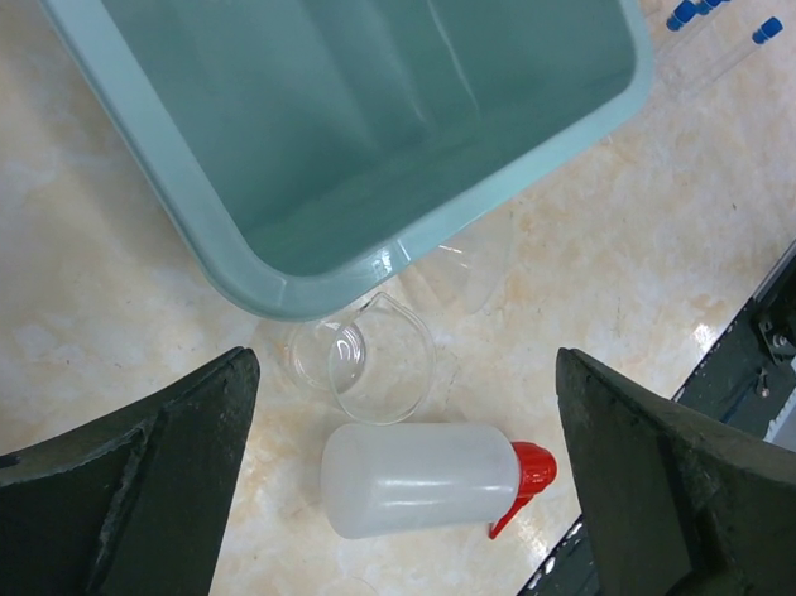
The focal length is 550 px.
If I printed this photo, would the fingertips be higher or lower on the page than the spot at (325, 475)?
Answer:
higher
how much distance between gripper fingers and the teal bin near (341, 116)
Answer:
21.5 cm
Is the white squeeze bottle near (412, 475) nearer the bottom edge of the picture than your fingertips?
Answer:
yes
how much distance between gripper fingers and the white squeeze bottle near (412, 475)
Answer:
15.7 cm
